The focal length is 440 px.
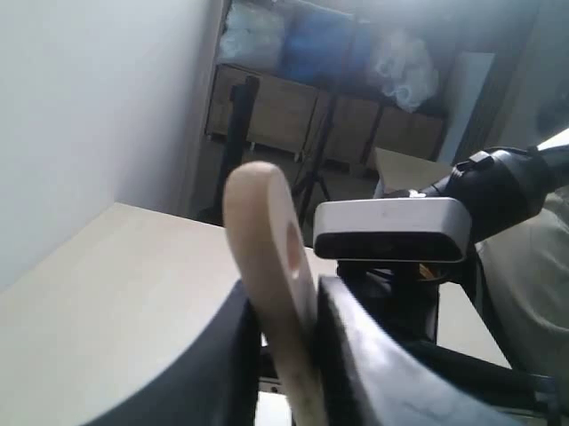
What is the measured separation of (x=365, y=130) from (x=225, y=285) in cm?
304.6

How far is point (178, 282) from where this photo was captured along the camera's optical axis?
644 millimetres

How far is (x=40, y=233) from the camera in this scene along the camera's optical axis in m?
0.596

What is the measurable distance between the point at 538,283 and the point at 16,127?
2.730 feet

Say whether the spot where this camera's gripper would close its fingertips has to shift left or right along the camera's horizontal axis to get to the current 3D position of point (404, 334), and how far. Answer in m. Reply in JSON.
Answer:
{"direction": "right", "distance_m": 0.062}

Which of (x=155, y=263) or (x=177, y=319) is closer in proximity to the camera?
(x=177, y=319)

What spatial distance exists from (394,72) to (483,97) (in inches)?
27.20

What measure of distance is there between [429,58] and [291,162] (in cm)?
133.3

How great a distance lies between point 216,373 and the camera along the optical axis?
0.237 ft

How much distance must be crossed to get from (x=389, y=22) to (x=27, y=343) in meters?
3.425

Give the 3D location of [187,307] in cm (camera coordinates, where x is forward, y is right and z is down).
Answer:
(59.6, -13.0, 15.5)

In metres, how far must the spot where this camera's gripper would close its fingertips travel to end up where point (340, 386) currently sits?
0.052

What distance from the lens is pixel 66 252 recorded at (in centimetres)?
65.0

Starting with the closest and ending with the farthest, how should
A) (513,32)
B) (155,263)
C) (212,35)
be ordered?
(155,263)
(212,35)
(513,32)

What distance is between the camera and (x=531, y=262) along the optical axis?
2.627 ft

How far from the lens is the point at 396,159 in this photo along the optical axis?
1.913 meters

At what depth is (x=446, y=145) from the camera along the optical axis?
352.7 centimetres

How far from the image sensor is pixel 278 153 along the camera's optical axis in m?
3.567

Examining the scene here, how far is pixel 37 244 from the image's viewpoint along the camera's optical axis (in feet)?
1.952

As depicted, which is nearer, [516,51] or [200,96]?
[200,96]

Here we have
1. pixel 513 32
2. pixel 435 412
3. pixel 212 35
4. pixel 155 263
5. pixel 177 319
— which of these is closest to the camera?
pixel 435 412

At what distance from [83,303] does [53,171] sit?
0.183m

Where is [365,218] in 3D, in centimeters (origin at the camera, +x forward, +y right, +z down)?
(22.5, 4.3, 1.3)

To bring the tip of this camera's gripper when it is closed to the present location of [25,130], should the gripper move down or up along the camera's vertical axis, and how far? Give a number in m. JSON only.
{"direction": "up", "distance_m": 0.105}

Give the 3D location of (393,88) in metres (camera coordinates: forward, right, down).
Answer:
(3.480, 0.878, -0.835)

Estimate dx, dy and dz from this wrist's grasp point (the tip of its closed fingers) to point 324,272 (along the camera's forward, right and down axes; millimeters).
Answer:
(659, 74, 108)

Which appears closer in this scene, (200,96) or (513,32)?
(200,96)
